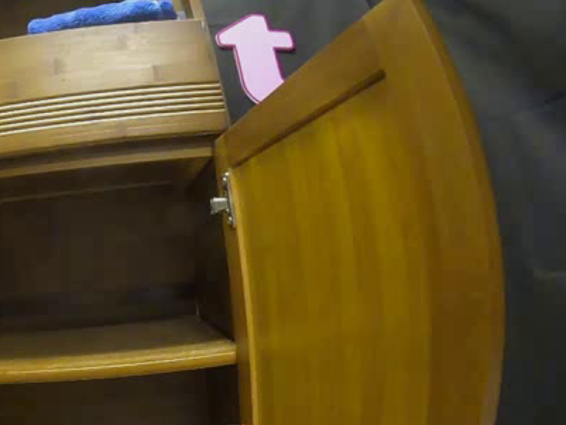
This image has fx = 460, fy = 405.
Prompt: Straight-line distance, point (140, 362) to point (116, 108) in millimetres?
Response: 292

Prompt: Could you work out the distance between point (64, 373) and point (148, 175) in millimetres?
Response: 287

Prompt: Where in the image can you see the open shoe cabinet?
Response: (7, 292)

